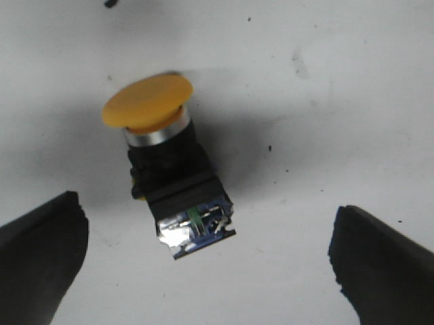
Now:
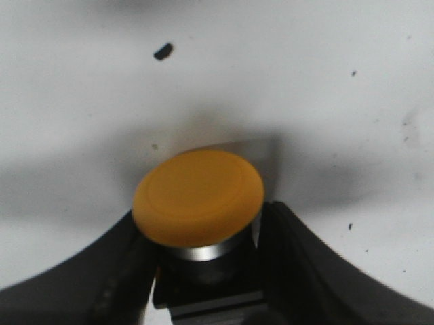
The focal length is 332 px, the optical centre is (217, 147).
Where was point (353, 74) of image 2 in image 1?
[249, 19]
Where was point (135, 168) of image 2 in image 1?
[95, 98]
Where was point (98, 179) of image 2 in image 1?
[66, 107]
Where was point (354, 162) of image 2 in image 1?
[263, 91]
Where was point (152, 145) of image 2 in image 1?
[107, 77]
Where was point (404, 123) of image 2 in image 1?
[293, 58]
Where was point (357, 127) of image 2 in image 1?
[259, 62]
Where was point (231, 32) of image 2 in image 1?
out of view
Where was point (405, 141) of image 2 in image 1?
[297, 73]
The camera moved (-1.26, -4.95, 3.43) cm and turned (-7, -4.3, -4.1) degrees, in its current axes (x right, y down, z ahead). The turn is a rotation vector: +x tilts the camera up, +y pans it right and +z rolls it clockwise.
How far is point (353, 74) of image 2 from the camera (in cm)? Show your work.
Same point in image 1: (249, 19)
Lens distortion: small
Corrected for the turn = (249, 19) rotated by (7, 4.3, 4.1) degrees = (288, -28)
Disparity in y = -28 − 74 = -102 px
Pixels from centre = -28 − 147 = -175 px
Depth = (focal length × move down − pixels from centre × move ahead) / disparity = (332 × (-4.95) − (-175) × 3.43) / (-102) = (-1643.4 − (-600.25)) / (-102) = -1043.15 / (-102) = 10.2 cm
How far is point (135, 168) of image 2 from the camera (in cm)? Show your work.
Same point in image 1: (95, 98)
Lens distortion: small
Corrected for the turn = (95, 98) rotated by (7, 4.3, 4.1) degrees = (125, 49)
Disparity in y = 49 − 168 = -119 px
Pixels from centre = 49 − 147 = -98 px
Depth = (focal length × move down − pixels from centre × move ahead) / disparity = (332 × (-4.95) − (-98) × 3.43) / (-119) = (-1643.4 − (-336.14)) / (-119) = -1307.26 / (-119) = 11.0 cm
